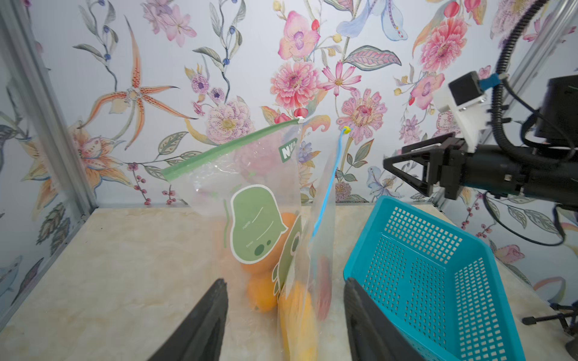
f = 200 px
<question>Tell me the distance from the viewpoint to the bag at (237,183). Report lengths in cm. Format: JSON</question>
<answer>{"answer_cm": 25.5}</answer>
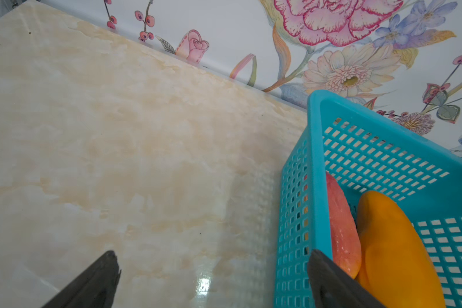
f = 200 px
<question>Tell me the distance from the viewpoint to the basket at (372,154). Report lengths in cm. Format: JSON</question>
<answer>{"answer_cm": 24.5}</answer>
